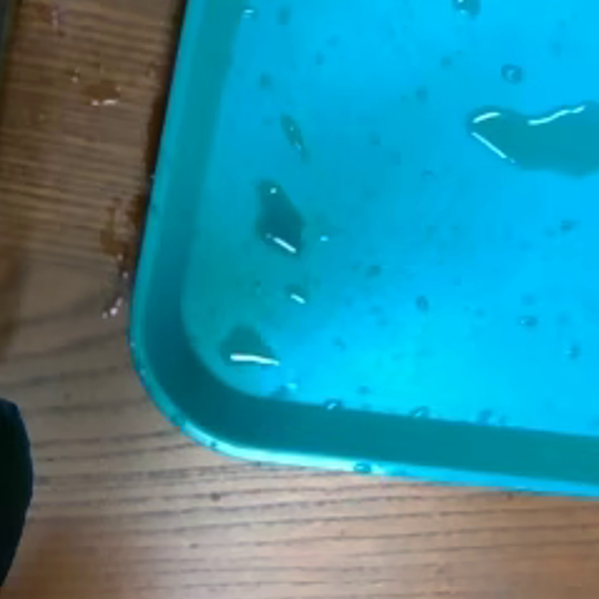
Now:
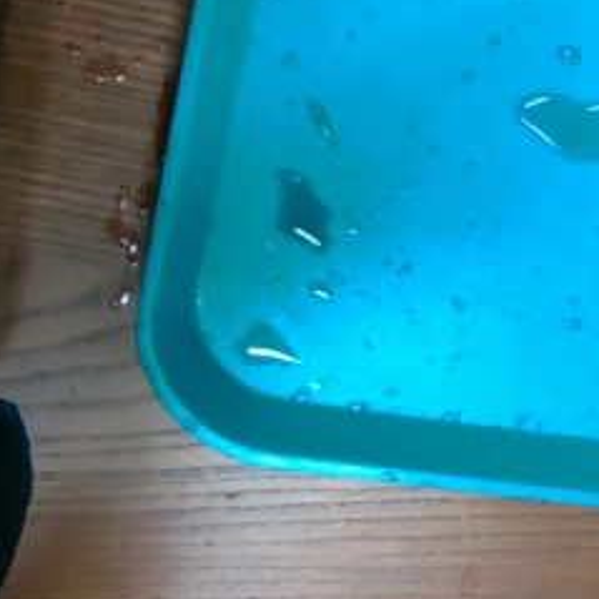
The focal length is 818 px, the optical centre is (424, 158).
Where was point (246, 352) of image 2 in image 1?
[229, 355]
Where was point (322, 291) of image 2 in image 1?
[298, 296]
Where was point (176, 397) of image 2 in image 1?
[166, 394]
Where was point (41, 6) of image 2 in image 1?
[44, 37]
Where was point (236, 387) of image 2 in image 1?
[221, 386]
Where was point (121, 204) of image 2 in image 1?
[114, 215]
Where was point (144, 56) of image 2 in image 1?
[135, 81]
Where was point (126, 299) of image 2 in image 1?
[119, 304]
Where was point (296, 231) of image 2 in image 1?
[274, 239]
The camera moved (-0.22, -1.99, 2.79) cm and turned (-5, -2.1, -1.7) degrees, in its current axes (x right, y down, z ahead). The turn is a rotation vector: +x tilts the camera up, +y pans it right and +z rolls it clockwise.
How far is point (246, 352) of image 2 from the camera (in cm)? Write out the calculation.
Same point in image 1: (229, 355)
Lens distortion: small
With the camera's turn undone = (229, 355) rotated by (5, 2.1, 1.7) degrees = (259, 274)
Parallax in y = 274 − 352 = -78 px
Pixels from centre = 274 − 158 = 116 px
Depth = (focal length × move down − pixels from centre × move ahead) / parallax = (818 × (-1.99) − 116 × 2.79) / (-78) = (-1627.82 − 323.64) / (-78) = -1951.46 / (-78) = 25.0 cm
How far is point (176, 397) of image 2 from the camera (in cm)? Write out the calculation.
Same point in image 1: (166, 394)
Lens distortion: small
With the camera's turn undone = (166, 394) rotated by (5, 2.1, 1.7) degrees = (198, 309)
Parallax in y = 309 − 397 = -88 px
Pixels from centre = 309 − 158 = 151 px
Depth = (focal length × move down − pixels from centre × move ahead) / parallax = (818 × (-1.99) − 151 × 2.79) / (-88) = (-1627.82 − 421.29) / (-88) = -2049.11 / (-88) = 23.3 cm
